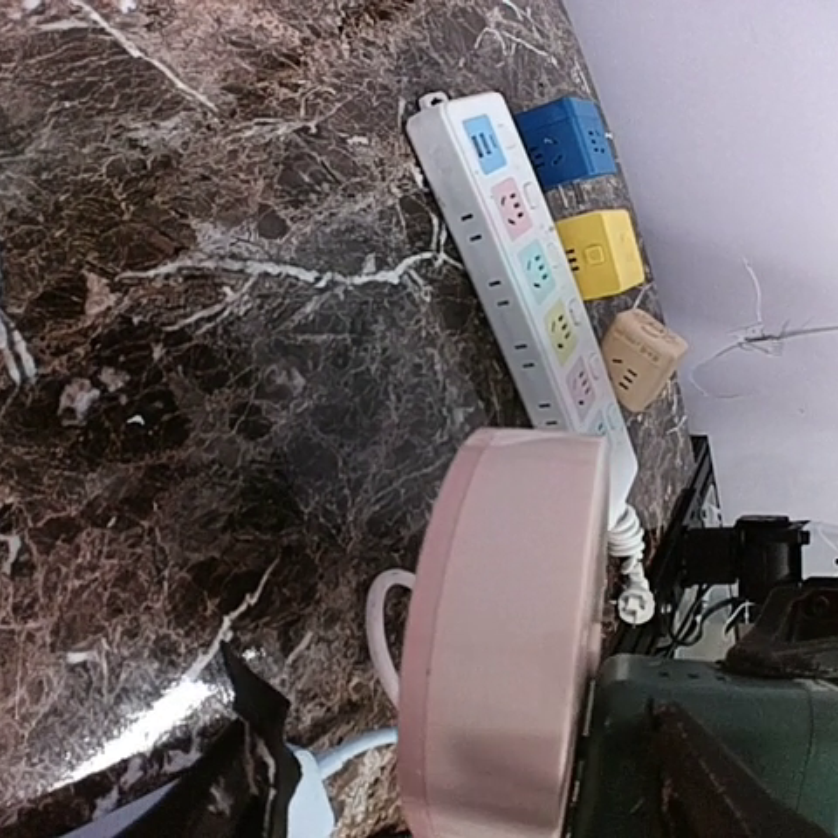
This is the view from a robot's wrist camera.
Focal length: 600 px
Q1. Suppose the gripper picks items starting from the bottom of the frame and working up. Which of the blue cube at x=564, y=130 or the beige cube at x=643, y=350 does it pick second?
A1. The blue cube

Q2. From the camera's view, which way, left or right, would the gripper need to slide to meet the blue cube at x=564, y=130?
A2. Right

